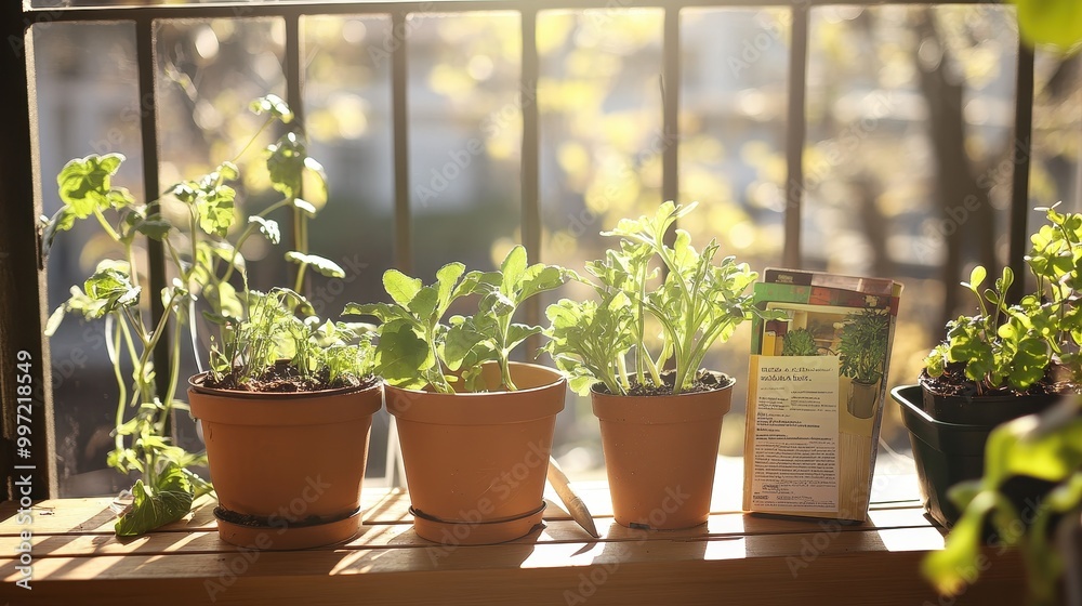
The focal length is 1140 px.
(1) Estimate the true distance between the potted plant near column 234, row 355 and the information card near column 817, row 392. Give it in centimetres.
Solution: 39.3 cm
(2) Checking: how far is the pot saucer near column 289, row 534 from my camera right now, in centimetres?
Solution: 73.5 cm
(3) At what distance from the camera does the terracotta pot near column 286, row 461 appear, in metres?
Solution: 0.731 m
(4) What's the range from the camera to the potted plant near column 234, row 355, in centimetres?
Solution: 76.2 cm
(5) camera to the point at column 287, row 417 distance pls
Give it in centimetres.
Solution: 72.1 cm
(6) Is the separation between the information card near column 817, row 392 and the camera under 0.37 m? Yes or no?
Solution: No
